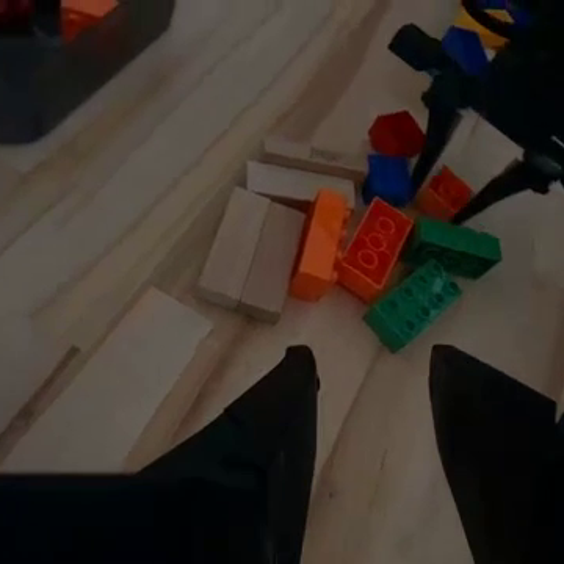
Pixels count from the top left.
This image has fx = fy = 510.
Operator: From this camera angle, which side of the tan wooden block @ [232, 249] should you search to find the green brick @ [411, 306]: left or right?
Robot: right
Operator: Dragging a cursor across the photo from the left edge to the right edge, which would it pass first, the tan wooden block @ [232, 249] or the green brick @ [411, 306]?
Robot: the tan wooden block
